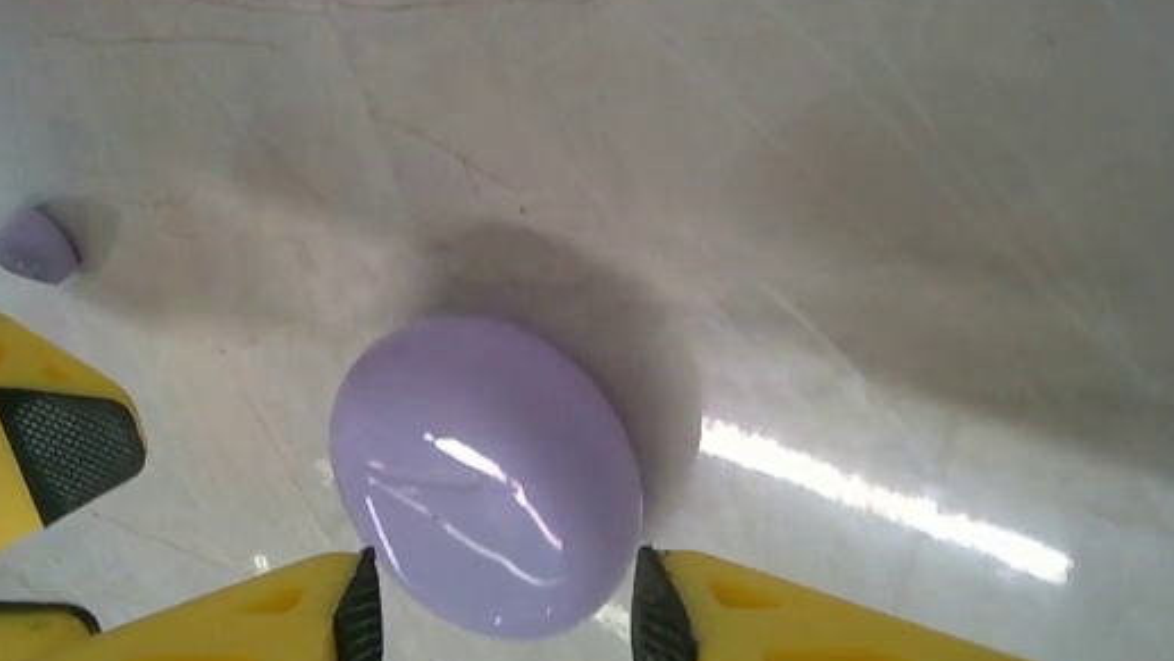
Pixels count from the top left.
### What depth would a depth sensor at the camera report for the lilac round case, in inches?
4.6

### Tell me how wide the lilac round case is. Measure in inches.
1.8

